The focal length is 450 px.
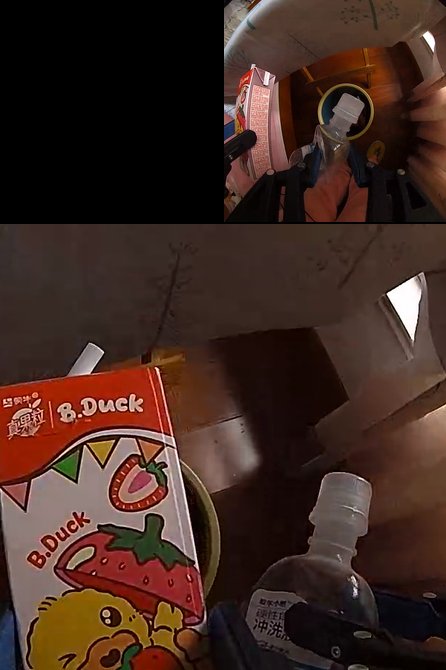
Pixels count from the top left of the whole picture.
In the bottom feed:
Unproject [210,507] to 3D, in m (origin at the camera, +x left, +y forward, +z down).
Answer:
(0.013, 0.508, 0.069)

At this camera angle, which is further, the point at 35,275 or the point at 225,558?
the point at 225,558

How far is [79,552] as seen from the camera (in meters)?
0.106

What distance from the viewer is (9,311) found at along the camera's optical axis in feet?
0.473

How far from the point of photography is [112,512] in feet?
0.366

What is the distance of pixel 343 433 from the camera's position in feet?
2.207

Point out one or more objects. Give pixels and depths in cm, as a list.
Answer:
- strawberry drink carton [111,589]: 10.5 cm

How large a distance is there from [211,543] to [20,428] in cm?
40.4

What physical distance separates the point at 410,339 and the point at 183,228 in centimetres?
57.5

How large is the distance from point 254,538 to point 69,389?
698 millimetres

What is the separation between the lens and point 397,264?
0.794 feet

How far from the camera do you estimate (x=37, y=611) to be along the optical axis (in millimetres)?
98

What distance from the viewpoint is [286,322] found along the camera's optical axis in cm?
27.4

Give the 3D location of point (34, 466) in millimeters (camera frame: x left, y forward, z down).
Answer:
(49, 110, 5)

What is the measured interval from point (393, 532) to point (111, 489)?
65.6 centimetres

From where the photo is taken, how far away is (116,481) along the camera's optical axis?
0.115 m

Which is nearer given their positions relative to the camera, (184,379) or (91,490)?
(91,490)

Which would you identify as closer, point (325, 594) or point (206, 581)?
point (325, 594)
